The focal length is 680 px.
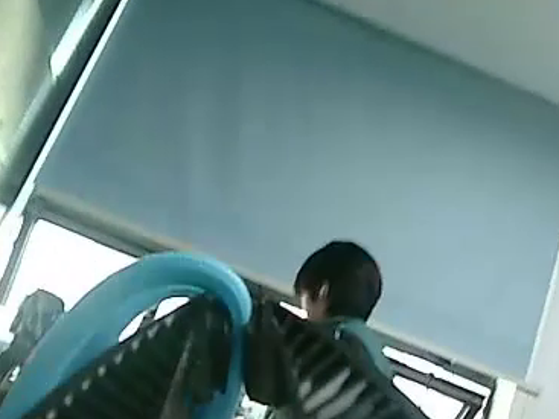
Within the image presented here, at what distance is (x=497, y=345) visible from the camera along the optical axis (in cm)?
223.4

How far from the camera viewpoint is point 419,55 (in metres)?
2.302

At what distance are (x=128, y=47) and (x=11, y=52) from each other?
0.571 m

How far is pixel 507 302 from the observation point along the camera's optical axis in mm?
2252

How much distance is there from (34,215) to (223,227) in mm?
571

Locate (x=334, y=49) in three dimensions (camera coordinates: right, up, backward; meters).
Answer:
(0.181, 0.528, -2.263)

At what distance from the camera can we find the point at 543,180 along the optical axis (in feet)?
7.540

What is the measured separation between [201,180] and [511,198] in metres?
1.020

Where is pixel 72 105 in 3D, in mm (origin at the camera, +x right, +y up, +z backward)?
(-639, 319, -2119)

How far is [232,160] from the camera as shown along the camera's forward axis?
216.9cm

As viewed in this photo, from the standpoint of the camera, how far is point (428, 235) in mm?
2219

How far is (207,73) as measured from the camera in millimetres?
2193

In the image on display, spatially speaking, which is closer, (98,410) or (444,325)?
(98,410)

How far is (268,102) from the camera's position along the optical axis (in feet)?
7.241

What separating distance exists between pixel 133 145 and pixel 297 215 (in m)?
0.559

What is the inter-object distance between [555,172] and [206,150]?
116.7 centimetres

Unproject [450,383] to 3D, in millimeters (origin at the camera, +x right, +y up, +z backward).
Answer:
(557, -568, -2241)

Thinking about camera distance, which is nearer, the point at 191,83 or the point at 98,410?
the point at 98,410

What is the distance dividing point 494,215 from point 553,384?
58.5 cm

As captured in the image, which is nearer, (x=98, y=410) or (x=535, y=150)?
(x=98, y=410)

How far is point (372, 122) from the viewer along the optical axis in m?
2.239
